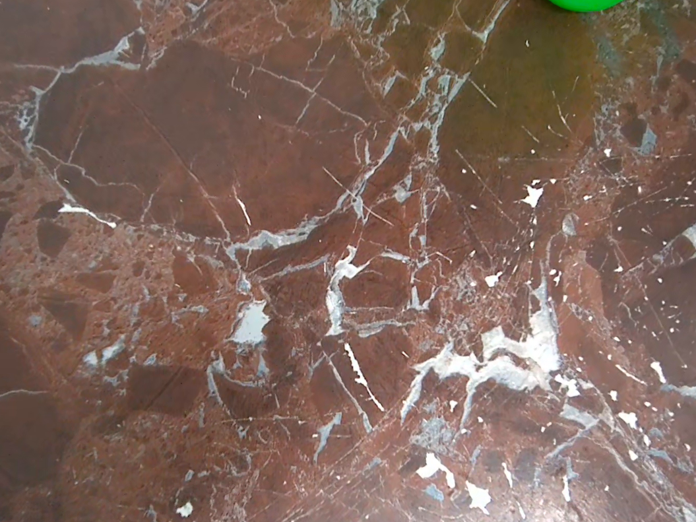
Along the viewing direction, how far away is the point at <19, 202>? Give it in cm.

Estimated at 19.9 cm.

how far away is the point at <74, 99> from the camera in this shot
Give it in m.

It's roughly 0.218 m from the lens.

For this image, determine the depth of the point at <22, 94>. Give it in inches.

Close to 8.4 in.

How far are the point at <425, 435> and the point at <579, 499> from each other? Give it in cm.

Around 7.5 cm, point to point.

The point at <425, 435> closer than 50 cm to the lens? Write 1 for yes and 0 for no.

1

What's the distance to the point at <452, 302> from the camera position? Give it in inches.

The depth is 8.7 in.

